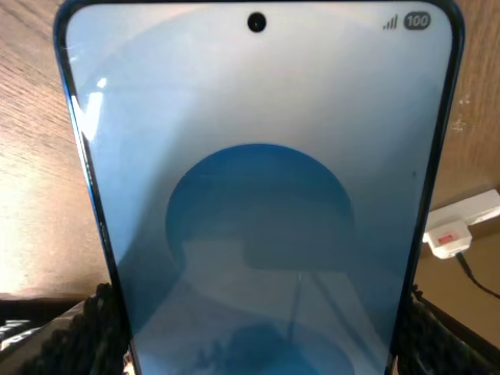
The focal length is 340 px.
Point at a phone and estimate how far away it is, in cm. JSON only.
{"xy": [260, 108], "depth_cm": 6.8}
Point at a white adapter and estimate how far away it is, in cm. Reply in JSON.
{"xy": [448, 235], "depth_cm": 43.2}
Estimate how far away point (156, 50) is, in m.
0.064
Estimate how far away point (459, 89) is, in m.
0.221
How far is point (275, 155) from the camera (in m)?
0.072
